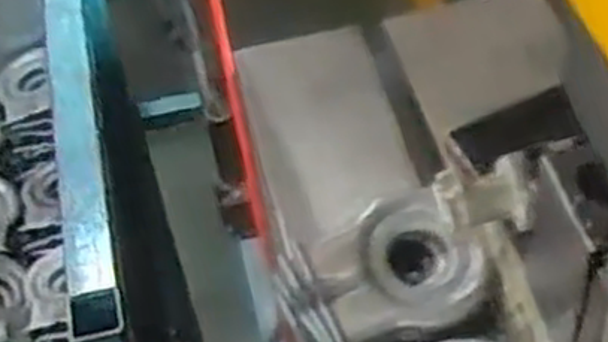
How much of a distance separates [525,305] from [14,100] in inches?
33.08

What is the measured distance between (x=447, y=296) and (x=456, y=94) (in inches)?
9.14

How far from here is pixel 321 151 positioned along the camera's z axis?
2.755 ft

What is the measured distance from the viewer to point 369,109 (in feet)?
2.810

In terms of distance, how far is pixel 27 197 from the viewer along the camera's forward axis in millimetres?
1266

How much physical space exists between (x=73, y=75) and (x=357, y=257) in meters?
0.398

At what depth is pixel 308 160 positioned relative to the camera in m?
0.832

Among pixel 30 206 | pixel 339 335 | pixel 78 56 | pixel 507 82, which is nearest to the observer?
pixel 339 335

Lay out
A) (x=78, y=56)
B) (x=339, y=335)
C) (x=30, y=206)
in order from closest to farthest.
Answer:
(x=339, y=335) → (x=78, y=56) → (x=30, y=206)

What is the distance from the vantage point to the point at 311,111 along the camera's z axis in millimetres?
862

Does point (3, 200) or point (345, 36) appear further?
point (3, 200)

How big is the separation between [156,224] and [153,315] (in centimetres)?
17.7

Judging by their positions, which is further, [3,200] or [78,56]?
[3,200]

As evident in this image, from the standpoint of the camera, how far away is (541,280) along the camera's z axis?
66.2cm

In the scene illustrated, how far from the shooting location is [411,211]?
66.7cm

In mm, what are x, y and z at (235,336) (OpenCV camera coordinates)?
(-126, 307, 1949)

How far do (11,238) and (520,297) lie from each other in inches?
30.41

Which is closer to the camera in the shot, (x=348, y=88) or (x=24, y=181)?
(x=348, y=88)

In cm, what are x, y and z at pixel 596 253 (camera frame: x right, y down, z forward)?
(13.4, 3.8, 46.8)

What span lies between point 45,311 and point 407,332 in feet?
2.026

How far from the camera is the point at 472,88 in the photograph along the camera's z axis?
82.4cm

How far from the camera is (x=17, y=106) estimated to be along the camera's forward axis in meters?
1.272

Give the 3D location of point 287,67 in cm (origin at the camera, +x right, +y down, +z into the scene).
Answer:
(-1.4, -8.8, 87.8)
